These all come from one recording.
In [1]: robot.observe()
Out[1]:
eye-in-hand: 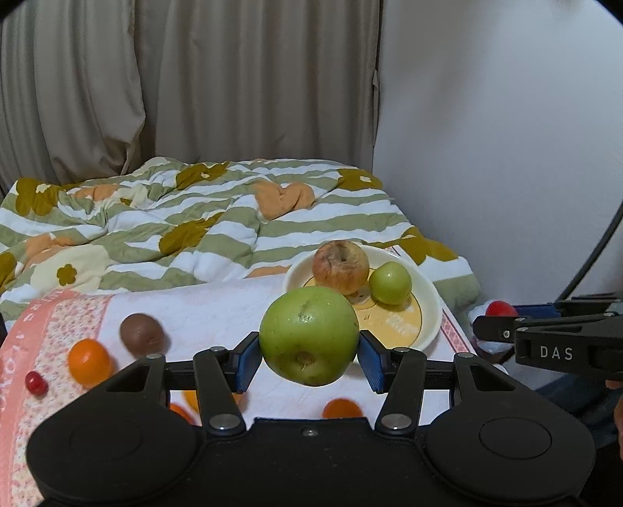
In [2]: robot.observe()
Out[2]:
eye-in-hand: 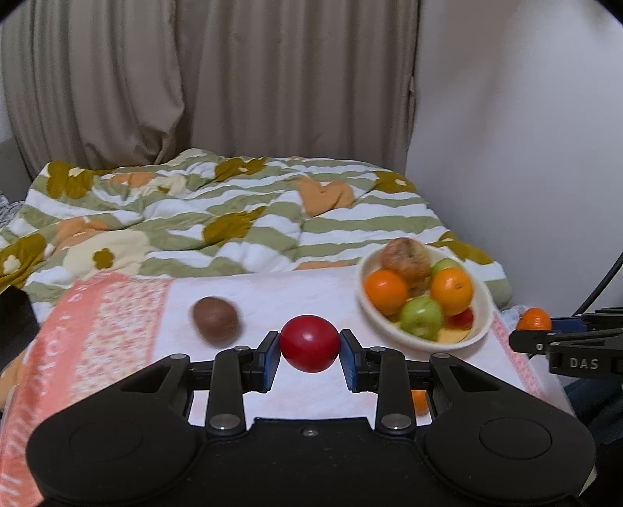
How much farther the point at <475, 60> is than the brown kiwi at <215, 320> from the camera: 414 millimetres.
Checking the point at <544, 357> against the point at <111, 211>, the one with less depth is the point at <544, 357>.
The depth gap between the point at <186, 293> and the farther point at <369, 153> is 1108 millimetres.
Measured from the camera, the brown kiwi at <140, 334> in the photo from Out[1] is 275 millimetres away.
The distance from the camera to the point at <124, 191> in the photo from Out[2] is 876 millimetres.
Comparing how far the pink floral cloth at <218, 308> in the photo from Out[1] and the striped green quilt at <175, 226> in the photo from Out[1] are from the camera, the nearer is the pink floral cloth.
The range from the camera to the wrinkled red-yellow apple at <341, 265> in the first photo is 346 millimetres.
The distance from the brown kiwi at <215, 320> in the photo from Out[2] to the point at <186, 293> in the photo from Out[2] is 100 millimetres.
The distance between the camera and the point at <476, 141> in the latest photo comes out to 847 millimetres.
